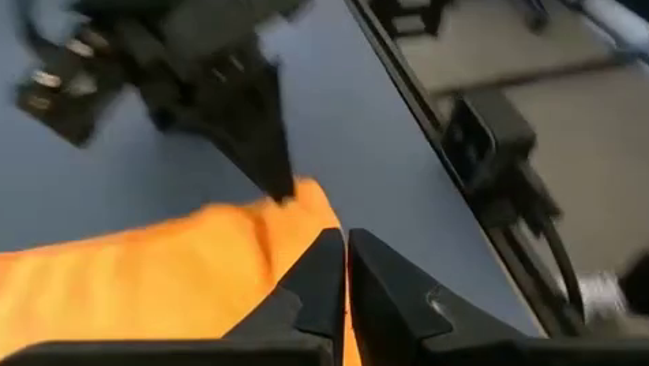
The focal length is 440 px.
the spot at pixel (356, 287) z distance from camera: 8.8 cm
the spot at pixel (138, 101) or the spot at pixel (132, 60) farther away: The spot at pixel (138, 101)
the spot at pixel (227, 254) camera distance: 24.8 cm
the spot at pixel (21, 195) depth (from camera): 27.8 cm
